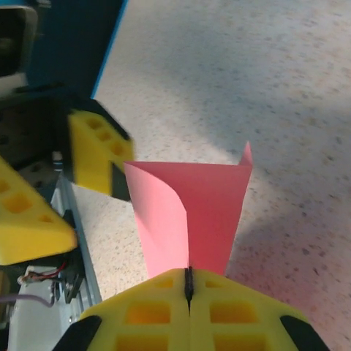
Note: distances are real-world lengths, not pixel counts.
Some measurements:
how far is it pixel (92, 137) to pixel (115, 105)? They're about 14 in apart.
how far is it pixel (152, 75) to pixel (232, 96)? They're about 8 in apart.
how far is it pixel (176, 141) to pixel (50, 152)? They're about 5 in apart.
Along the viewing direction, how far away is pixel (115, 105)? Looks like 20 in.
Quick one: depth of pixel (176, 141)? Estimated at 12 in.
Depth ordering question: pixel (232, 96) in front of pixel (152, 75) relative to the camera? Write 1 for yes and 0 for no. 1
